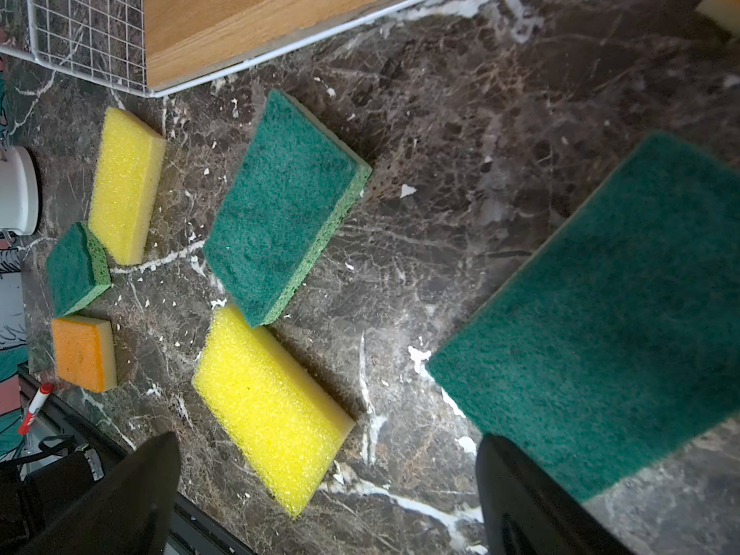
Operator: Suppose a robot drags the dark green sponge located at x=656, y=319 a little to the left. Relative to the image, is that away from the centre or toward the centre?
Robot: toward the centre
Operator: From the camera's view, is the claim 'the small green sponge located at x=303, y=175 is not left of the dark green sponge located at x=656, y=319' mistaken?
Robot: yes
Operator: In image coordinates where y increases downward, which object has the bigger y value: the dark green sponge located at x=656, y=319 or the yellow sponge located at x=285, y=422?
Robot: the yellow sponge
